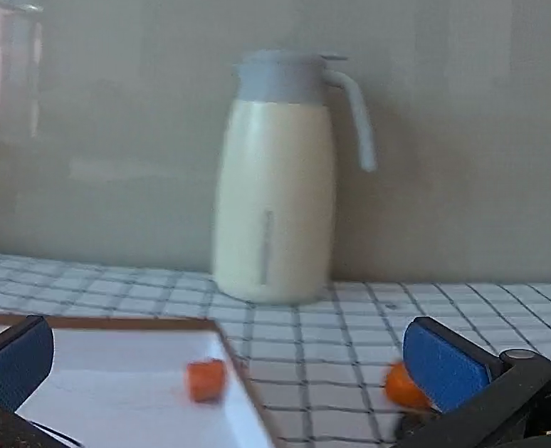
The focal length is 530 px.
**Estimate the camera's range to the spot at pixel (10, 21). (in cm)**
64.1 centimetres.

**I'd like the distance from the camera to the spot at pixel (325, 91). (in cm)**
Its depth is about 58.2 centimetres.

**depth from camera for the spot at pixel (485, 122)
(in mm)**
About 672 millimetres.

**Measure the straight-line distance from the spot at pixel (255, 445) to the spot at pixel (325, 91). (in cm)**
roughly 41.0 centimetres

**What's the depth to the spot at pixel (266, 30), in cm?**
Maybe 64.9 centimetres.

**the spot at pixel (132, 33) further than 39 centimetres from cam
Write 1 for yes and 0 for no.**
1

